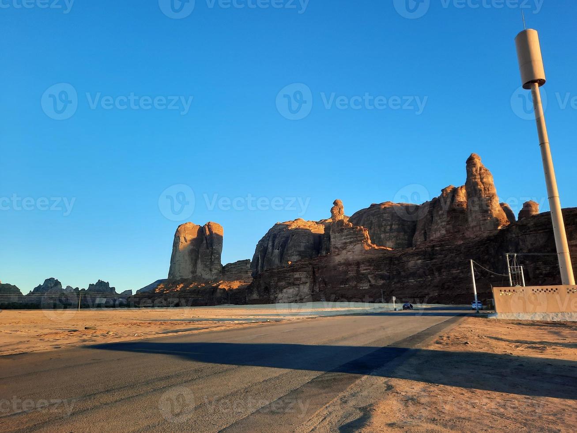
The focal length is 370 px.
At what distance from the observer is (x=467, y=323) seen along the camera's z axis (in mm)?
22688

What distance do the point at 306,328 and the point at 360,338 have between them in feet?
16.7

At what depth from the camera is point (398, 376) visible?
7.42 meters

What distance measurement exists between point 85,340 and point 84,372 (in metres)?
7.47

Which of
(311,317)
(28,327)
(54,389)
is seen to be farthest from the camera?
(311,317)

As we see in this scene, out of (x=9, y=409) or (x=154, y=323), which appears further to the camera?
(x=154, y=323)

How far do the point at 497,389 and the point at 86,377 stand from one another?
746cm

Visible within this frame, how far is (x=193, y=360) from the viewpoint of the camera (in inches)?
348

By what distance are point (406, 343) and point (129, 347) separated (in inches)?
355

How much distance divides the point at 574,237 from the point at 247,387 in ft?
210

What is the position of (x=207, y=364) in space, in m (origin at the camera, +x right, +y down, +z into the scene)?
(-1.80, 3.28, 8.27)

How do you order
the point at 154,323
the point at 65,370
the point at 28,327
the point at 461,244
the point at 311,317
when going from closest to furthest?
the point at 65,370 < the point at 28,327 < the point at 154,323 < the point at 311,317 < the point at 461,244

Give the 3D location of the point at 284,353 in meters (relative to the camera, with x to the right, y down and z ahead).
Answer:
(-0.12, 3.69, 10.05)

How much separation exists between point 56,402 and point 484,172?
3463 inches

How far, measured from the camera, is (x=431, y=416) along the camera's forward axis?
4977 mm

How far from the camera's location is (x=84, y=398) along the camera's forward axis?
549 centimetres

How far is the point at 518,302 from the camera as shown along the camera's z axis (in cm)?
2842

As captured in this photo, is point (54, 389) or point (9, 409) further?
point (54, 389)

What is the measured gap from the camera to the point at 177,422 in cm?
455

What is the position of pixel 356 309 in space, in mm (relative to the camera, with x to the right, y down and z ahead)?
(10140, 13926, 55719)

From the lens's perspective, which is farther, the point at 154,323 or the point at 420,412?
the point at 154,323

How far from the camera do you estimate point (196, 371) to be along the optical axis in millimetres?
7492

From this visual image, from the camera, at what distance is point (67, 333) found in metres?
17.4
